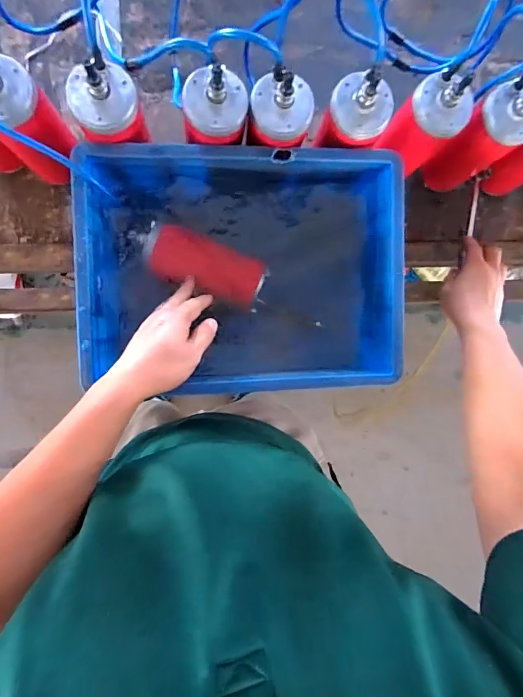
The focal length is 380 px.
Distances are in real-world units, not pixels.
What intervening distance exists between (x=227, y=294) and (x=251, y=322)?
0.174ft

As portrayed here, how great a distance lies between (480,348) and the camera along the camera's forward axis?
0.494 meters

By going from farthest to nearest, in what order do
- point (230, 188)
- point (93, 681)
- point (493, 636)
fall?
point (230, 188) → point (493, 636) → point (93, 681)

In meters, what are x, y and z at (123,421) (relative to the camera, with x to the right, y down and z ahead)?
(-0.138, 0.073, 0.383)

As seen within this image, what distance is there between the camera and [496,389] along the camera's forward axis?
450 mm

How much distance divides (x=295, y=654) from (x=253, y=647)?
0.073 feet

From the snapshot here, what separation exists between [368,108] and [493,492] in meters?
0.445

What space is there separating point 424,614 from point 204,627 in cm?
14.0

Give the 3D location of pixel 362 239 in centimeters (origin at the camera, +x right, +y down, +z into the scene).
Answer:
(14.9, -16.0, 56.5)

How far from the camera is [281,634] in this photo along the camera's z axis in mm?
206

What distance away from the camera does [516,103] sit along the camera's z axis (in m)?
0.460

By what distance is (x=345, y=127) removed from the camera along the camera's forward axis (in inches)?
17.77

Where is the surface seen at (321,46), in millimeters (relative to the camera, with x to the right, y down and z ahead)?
(94, -475, 601)

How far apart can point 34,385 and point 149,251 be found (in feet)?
3.672

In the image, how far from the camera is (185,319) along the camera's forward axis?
1.423 feet

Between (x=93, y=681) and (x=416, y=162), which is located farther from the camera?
(x=416, y=162)

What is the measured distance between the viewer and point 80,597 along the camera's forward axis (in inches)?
9.28

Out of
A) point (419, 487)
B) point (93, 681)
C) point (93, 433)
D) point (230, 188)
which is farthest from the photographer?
point (419, 487)

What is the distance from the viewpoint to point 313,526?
29.2cm

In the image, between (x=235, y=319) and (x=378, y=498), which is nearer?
(x=235, y=319)

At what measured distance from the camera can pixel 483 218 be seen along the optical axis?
63.9 cm

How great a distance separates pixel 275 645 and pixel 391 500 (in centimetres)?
142.7

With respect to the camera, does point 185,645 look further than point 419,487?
No
